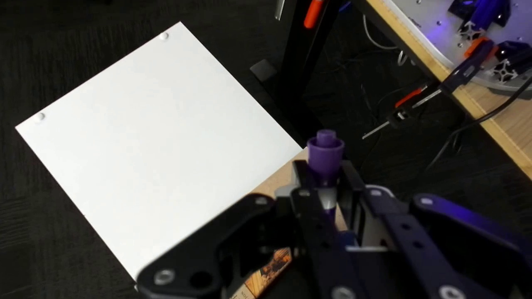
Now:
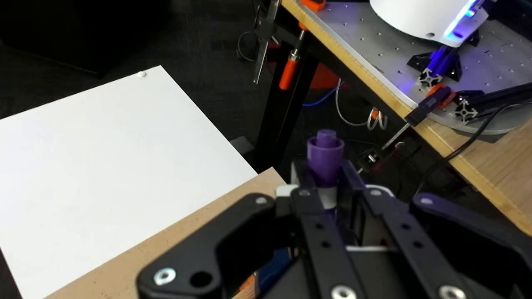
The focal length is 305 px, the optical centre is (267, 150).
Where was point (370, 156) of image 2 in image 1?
[399, 113]
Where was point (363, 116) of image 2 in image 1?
hidden
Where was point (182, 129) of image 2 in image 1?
[213, 95]
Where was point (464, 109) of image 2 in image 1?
[504, 69]
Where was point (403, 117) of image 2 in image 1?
[437, 77]
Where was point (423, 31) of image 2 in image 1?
out of view
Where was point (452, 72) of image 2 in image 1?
[499, 15]
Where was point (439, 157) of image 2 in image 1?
[471, 118]
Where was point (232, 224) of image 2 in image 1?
on the gripper
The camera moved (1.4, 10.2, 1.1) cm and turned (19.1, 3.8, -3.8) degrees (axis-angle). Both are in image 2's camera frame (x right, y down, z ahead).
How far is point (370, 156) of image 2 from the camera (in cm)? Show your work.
Match in image 1: (399, 113)
Lens distortion: small
With the camera's turn undone = (399, 113) rotated by (-19.1, -3.8, 3.8) degrees = (377, 224)
Shift in y = 224 - 156 = 68 px
Pixels from centre = 224 - 150 = 74 px
Depth = (focal length × move down - pixels from centre × move ahead) / shift = (305 × 10.2 - 74 × 1.1) / 68 = (3111 - 81.4) / 68 = 3029.6 / 68 = 44.6 cm
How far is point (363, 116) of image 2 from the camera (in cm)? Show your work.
Match in image 1: hidden, so can't triangulate
Depth ≈ 146.8 cm
